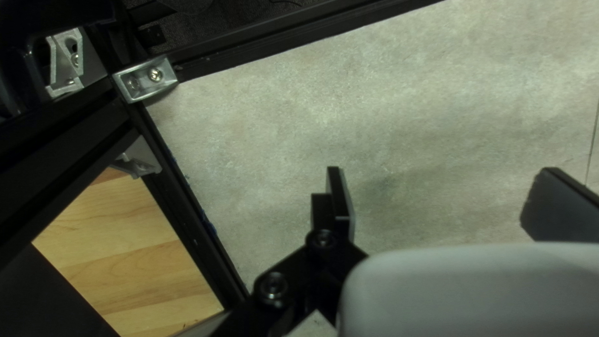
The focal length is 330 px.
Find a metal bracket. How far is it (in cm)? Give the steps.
Location: (147, 78)
Opposite edges: (119, 90), (172, 68)
Span in pixels = sqrt((172 - 119)^2 + (90 - 68)^2) = 57 px
True span ≈ 3.5 cm
Distance from the camera = focal length * true span / span in pixels = 330 * 3.5 / 57 = 20.3 cm
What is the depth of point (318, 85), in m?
0.225
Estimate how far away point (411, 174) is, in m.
0.263
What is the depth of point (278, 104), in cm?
23.1
